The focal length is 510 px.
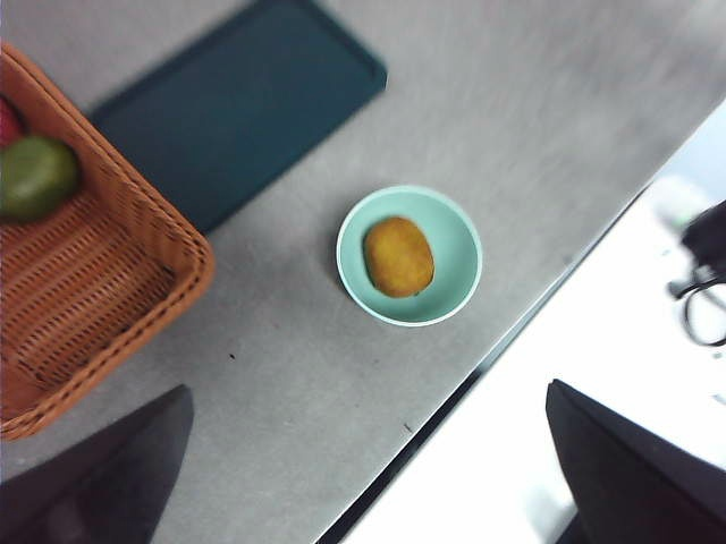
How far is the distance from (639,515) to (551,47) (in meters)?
0.586

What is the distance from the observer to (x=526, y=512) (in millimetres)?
417

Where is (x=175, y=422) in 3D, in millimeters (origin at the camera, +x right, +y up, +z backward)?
(-42, -32, -112)

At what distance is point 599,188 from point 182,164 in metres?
0.409

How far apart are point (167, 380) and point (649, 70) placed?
59.1 cm

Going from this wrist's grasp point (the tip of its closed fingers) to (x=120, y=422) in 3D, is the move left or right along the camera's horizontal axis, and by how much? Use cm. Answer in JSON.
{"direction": "left", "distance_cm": 5.0}

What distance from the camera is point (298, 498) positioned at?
40.6 cm

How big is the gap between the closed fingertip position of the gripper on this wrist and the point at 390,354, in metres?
0.330

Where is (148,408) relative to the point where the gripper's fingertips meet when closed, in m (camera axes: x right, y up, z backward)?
(-0.047, 0.001, 0.016)

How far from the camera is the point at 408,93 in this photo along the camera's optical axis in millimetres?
534

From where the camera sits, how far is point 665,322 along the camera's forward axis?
1.576 feet

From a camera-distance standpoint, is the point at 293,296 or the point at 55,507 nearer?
the point at 55,507

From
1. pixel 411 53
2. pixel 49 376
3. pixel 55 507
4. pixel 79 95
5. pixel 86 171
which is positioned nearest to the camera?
pixel 55 507

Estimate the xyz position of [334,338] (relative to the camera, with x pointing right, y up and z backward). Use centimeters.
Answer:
(-3.3, -5.8, -44.9)

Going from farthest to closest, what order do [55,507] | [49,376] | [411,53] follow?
[411,53] → [49,376] → [55,507]

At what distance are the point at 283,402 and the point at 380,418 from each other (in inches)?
3.24

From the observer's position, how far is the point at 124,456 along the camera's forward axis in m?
0.093

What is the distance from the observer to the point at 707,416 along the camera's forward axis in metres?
0.456

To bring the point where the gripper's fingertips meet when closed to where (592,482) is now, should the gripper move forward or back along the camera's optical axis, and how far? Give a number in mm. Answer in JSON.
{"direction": "back", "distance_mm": 22}

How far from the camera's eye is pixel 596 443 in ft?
0.321

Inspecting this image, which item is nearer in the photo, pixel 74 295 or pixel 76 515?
pixel 76 515

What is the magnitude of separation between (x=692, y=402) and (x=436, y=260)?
259 mm

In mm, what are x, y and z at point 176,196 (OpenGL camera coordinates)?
(-177, 69, -467)

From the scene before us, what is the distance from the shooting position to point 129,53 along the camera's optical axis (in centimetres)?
51.1

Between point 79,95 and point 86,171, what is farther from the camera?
point 79,95

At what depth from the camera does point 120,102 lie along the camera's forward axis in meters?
0.490

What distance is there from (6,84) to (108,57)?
0.099 meters
